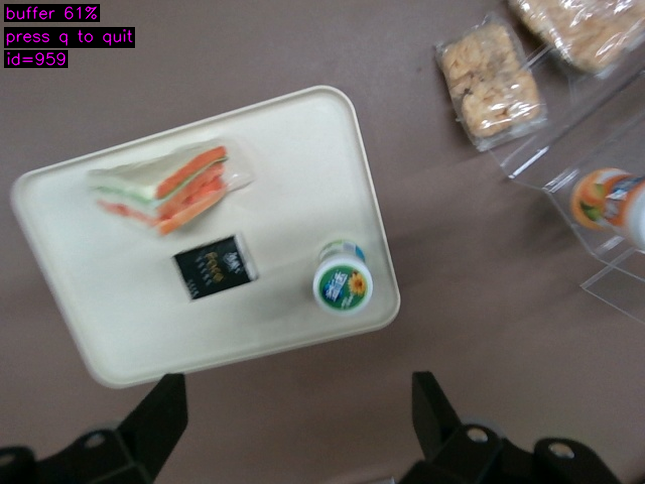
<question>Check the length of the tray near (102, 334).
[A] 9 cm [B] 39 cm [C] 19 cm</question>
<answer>B</answer>
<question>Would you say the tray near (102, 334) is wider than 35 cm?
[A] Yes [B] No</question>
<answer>B</answer>
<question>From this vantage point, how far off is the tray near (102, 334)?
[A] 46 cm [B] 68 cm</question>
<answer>A</answer>
